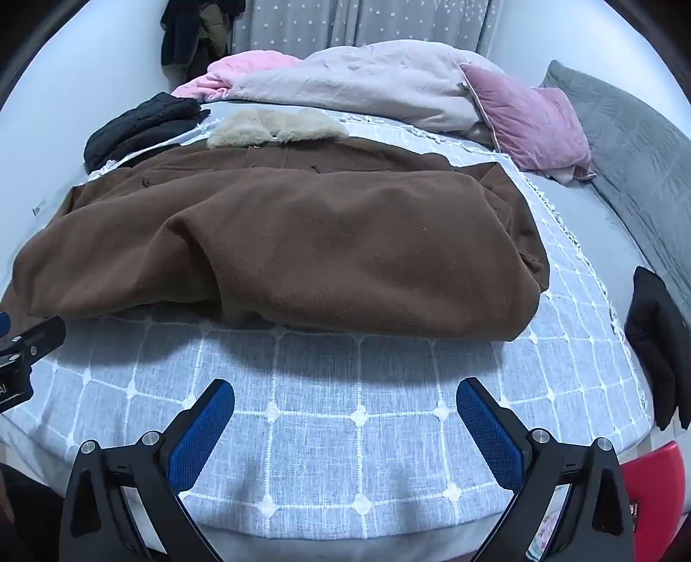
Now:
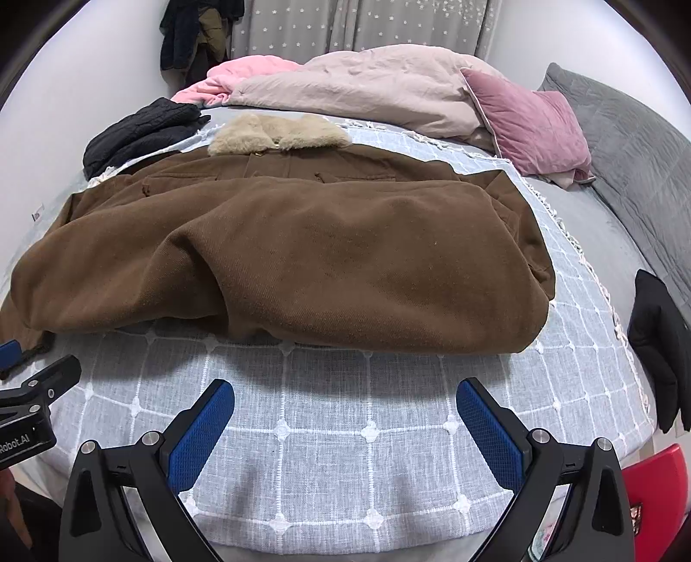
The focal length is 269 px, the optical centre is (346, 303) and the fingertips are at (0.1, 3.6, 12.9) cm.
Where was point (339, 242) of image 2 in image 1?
[328, 228]
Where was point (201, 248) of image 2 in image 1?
[196, 233]
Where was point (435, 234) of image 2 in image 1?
[424, 221]
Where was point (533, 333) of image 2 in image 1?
[524, 320]
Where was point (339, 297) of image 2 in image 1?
[326, 279]
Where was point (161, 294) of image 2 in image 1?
[158, 278]
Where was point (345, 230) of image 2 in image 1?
[335, 217]
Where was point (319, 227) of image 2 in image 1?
[310, 214]
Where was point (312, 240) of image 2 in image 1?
[303, 225]
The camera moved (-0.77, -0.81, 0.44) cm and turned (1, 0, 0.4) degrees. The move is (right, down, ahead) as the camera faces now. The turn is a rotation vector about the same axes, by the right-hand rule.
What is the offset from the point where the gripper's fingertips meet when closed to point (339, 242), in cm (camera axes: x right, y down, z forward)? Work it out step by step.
In image 1: (328, 228)
Lens distortion: small
Without the rotation = (328, 228) rotated by (-1, 0, -0.4) degrees = (328, 233)
Parallax in x = 328 − 339 = -11 px
Pixels from centre = 328 − 346 = -18 px
Depth = (focal length × move right − pixels from centre × move ahead) ÷ parallax = (269 × (-0.77) − (-18) × 0.44) ÷ (-11) = (-207.13 − (-7.92)) ÷ (-11) = -199.21 ÷ (-11) = 18.1 cm
Right of the camera = (x − centre x) × depth ÷ focal length = (339 − 346) × 18.1 ÷ 269 = -0.5 cm
Down from the camera = (y − centre y) × depth ÷ focal length = (242 − 303) × 18.1 ÷ 269 = -4.1 cm
From the fingertips = (right, down, depth) − fingertips = (-0.5, -4.1, 18.1) − (0.1, 3.6, 12.9) = (-0.6, -7.7, 5.2) cm
Would closing now pinch that exact spot? no
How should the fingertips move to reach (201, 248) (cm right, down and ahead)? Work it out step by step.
In image 1: (196, 233)
Lens distortion: too large to triangulate
Estimated depth ≈ 15.6 cm
Right of the camera ≈ -9.6 cm
Down from the camera ≈ -3.6 cm
From the fingertips = (right, down, depth) − fingertips = (-9.6, -3.6, 15.6) − (0.1, 3.6, 12.9) = (-9.7, -7.2, 2.7) cm
Would closing now pinch that exact spot? no
